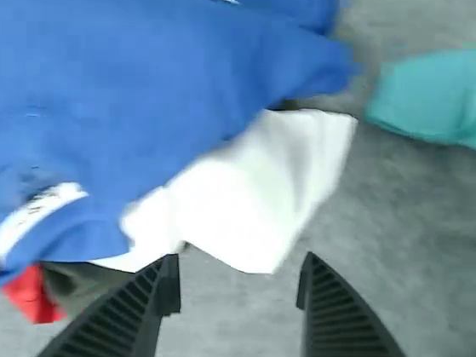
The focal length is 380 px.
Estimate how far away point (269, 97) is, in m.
0.183
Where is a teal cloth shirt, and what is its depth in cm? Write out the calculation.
Pixel: (429, 96)
Opposite edges: (420, 54), (420, 139)
Span in pixels = 139 - 54 = 85 px
Physical span ~ 6.0 cm
Depth = focal length * physical span / span in pixels = 380 * 6.0 / 85 = 26.8 cm
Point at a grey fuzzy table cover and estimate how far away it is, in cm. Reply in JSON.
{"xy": [408, 250], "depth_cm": 26.6}
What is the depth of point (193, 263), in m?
0.293
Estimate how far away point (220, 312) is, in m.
0.287
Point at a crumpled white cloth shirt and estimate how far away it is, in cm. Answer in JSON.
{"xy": [255, 198], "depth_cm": 21.2}
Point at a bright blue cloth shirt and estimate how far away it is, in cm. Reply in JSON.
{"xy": [127, 105], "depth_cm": 16.7}
